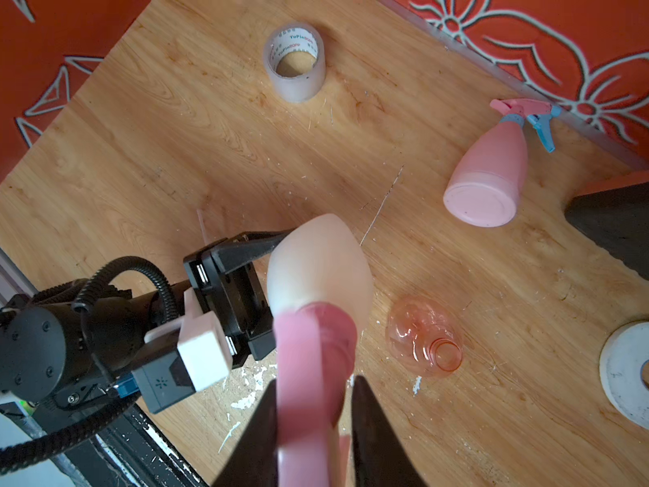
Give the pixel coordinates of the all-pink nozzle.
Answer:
[312,370]

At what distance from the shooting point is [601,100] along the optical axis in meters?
0.378

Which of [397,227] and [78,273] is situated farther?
[78,273]

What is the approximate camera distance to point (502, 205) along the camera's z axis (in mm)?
324

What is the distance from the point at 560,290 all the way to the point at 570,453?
191 mm

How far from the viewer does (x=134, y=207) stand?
0.444 meters

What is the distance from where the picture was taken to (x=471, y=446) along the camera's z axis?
0.370m

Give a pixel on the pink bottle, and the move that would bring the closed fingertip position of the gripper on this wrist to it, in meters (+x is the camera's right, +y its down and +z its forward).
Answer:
(485, 177), offset (0.187, -0.120, 0.221)

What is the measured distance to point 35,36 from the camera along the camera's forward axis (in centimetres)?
42.7

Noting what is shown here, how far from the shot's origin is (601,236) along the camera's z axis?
13.87 inches

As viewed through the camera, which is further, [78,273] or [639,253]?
[78,273]

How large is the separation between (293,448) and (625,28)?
0.499 m

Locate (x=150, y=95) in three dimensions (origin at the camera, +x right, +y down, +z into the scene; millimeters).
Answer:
(-303, -240, 463)

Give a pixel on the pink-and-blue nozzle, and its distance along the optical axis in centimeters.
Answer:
(533, 106), 39.0 centimeters

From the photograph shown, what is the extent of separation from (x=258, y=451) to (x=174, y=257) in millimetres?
428

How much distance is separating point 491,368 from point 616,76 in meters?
0.383

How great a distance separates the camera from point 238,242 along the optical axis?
225 mm

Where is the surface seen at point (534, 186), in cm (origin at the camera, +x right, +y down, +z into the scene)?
(30.1, -7.8, 39.7)

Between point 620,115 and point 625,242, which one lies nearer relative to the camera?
point 625,242

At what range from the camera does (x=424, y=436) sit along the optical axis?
0.375 metres
